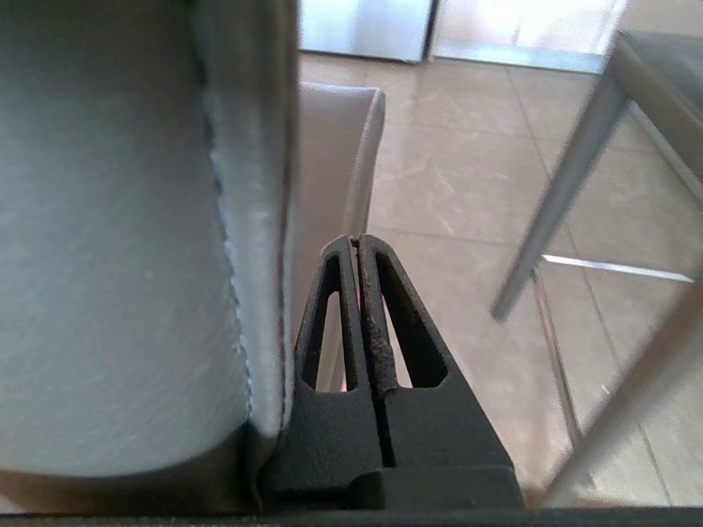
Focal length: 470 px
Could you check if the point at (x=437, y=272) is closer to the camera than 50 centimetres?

No.

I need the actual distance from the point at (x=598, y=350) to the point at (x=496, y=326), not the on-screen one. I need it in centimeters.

21.0 centimetres.

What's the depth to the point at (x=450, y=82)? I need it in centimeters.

193.2 centimetres.

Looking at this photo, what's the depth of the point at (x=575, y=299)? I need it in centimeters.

111.4 centimetres.

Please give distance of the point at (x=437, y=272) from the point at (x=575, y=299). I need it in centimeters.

31.9 centimetres.

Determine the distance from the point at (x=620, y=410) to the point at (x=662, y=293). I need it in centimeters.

73.0 centimetres.

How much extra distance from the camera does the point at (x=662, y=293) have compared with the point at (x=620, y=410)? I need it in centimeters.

58.8 centimetres.

